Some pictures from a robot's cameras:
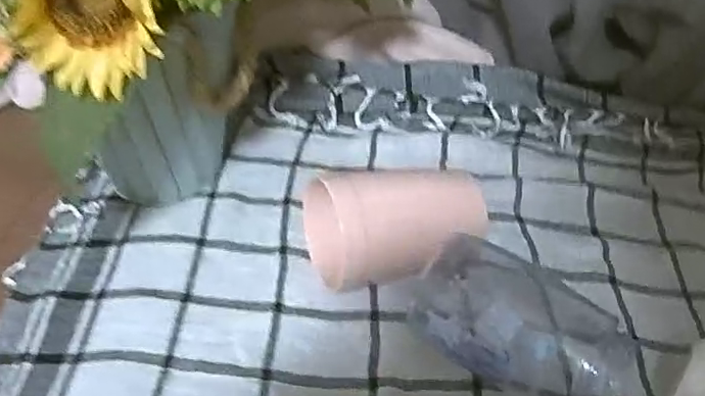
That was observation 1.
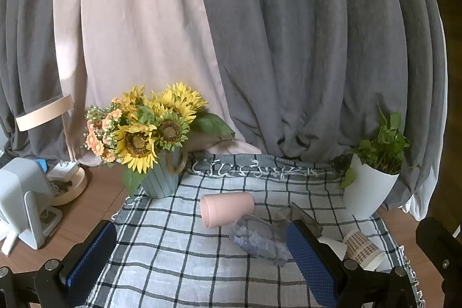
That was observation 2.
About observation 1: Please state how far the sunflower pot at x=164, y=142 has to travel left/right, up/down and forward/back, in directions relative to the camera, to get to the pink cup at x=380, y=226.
right 14.5 cm, down 6.7 cm, back 6.0 cm
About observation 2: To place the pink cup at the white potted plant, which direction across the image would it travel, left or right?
right
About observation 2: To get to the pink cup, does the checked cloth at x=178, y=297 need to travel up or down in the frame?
up
